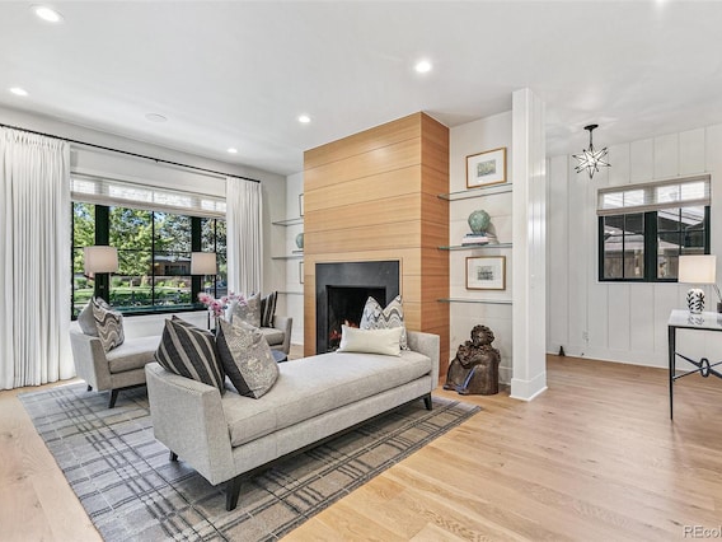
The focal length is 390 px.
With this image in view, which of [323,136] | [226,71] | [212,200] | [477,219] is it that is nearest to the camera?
[226,71]

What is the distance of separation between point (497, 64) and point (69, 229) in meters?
4.49

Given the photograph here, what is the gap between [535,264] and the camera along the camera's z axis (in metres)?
3.69

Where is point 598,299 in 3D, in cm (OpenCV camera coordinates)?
(308, 37, 514)

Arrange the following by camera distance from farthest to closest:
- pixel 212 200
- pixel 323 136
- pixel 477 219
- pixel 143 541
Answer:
pixel 212 200, pixel 323 136, pixel 477 219, pixel 143 541

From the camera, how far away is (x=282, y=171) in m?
6.35

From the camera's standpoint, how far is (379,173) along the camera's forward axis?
437 centimetres

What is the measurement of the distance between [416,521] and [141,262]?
4591 millimetres

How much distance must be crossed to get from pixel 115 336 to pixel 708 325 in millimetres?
4815

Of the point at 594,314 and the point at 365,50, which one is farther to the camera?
the point at 594,314

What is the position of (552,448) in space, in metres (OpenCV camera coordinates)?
(1.23, 1.14, 2.54)

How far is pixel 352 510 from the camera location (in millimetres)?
1884

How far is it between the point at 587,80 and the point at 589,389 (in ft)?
9.18

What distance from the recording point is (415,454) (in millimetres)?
2458

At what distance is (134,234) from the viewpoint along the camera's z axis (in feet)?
16.2

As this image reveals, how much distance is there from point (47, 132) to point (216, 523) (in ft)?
14.4

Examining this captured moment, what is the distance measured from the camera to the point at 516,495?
201cm

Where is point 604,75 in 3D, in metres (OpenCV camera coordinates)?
(1.99, -1.60, 3.23)

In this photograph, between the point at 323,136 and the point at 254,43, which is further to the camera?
the point at 323,136

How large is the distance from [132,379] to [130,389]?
508 millimetres

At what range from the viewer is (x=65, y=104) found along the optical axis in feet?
12.5

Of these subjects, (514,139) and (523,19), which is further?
(514,139)

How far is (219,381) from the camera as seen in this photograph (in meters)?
2.12
